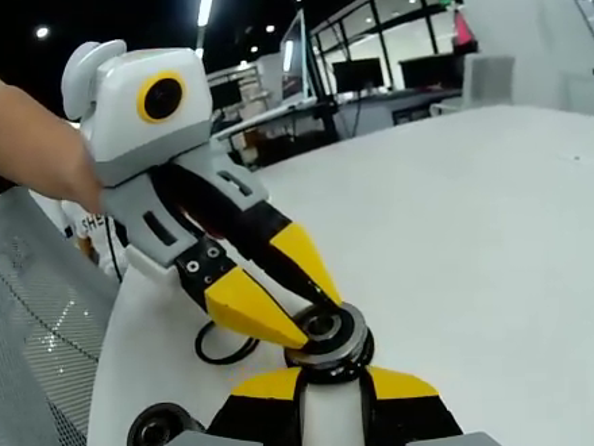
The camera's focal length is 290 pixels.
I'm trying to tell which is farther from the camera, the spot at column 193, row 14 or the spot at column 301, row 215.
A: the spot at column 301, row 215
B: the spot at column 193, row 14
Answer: B: the spot at column 193, row 14
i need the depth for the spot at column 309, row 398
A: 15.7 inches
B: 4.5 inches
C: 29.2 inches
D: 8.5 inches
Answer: B: 4.5 inches
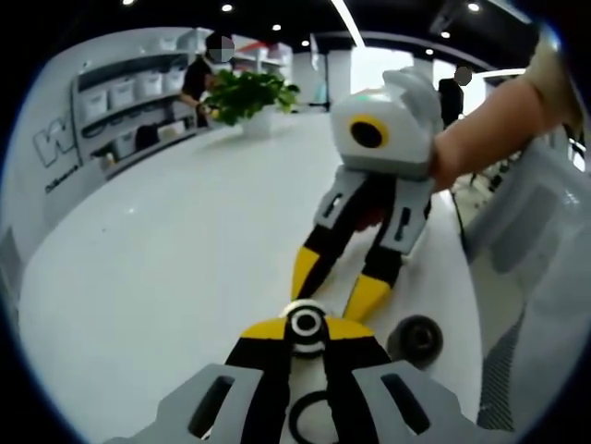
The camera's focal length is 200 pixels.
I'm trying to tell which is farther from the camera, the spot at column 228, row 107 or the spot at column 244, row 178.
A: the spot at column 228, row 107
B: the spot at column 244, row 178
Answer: A: the spot at column 228, row 107
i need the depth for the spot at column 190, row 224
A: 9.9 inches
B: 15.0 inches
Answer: A: 9.9 inches
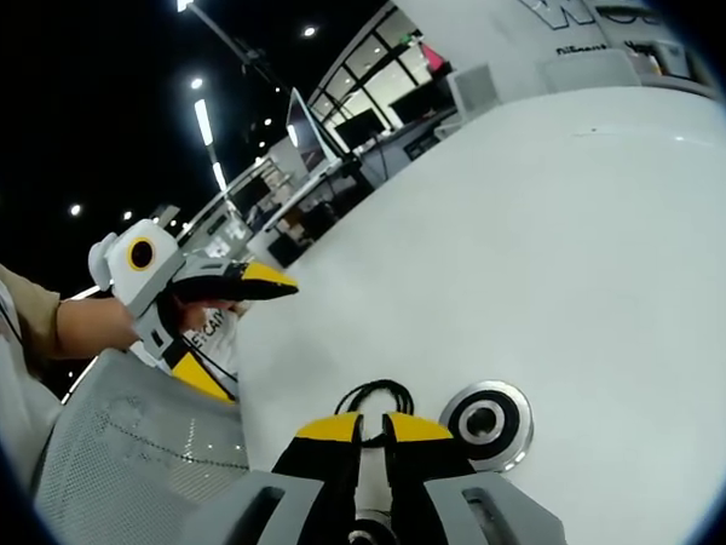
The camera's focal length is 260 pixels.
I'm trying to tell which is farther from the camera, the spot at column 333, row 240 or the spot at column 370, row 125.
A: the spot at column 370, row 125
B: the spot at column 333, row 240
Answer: A: the spot at column 370, row 125
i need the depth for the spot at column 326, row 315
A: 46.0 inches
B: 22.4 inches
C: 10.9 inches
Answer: C: 10.9 inches
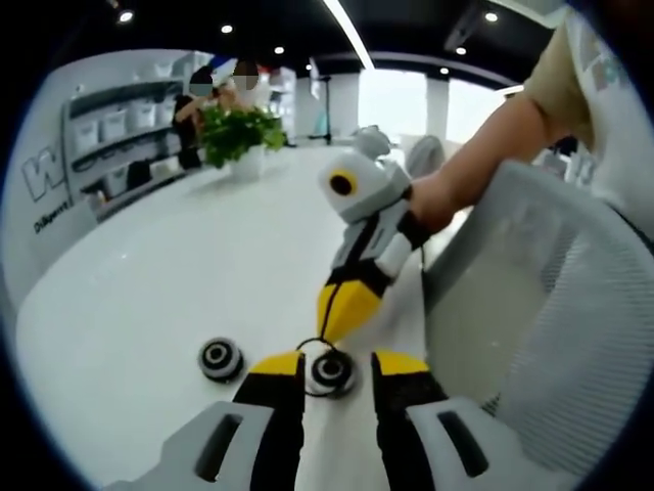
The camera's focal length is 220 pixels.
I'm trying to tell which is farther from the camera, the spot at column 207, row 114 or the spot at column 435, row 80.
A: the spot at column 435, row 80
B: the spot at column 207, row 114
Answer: A: the spot at column 435, row 80
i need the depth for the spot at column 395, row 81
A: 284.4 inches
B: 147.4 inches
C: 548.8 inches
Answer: B: 147.4 inches
